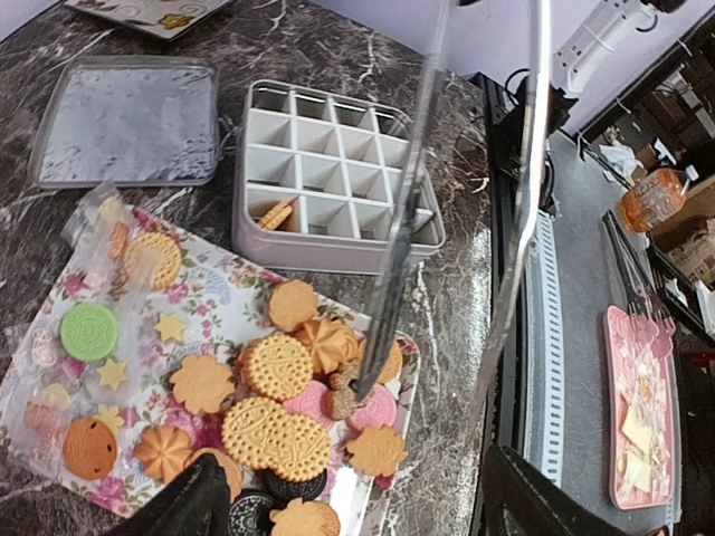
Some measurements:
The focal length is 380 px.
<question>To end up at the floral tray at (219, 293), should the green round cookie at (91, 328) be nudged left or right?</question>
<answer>right</answer>
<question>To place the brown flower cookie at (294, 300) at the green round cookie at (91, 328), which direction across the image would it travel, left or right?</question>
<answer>left</answer>
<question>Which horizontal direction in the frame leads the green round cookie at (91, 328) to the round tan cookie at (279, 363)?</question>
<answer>right</answer>
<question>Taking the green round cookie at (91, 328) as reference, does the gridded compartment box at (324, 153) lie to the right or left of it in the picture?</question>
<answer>right</answer>
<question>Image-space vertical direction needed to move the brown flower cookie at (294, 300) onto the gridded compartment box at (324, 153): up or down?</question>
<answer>up</answer>
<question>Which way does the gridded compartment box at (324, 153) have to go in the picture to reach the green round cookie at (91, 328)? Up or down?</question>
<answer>down</answer>
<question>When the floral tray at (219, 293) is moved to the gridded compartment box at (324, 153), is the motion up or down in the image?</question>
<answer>up</answer>
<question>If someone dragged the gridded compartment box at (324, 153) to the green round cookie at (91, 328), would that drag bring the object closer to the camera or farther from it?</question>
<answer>closer</answer>
